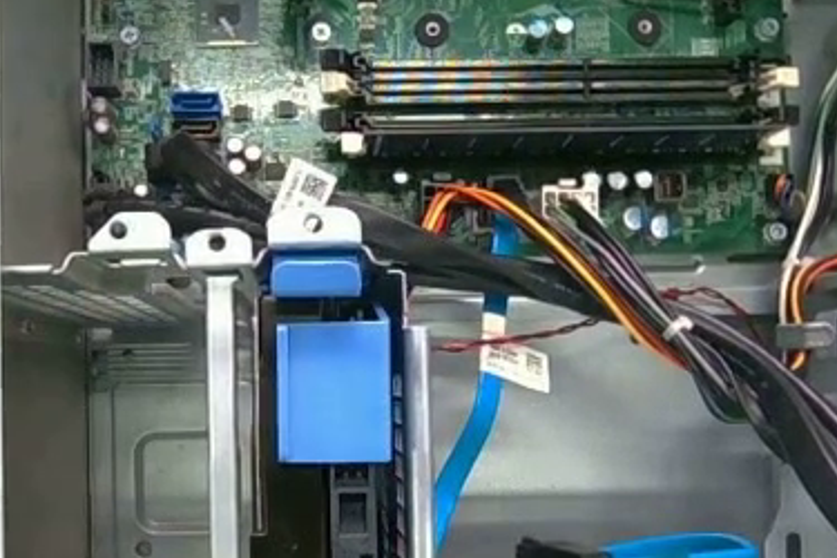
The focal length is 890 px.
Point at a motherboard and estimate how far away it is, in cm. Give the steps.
Pixel: (387, 1)
Endpoints: (88, 36), (784, 36)
Span in pixels = 784 - 88 = 696 px
Real span ~ 24.5 cm
Distance = focal length * real span / span in pixels = 890 * 24.5 / 696 = 31.3 cm
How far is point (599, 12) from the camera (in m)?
0.312
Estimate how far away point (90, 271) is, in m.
0.178
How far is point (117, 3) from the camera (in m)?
0.309
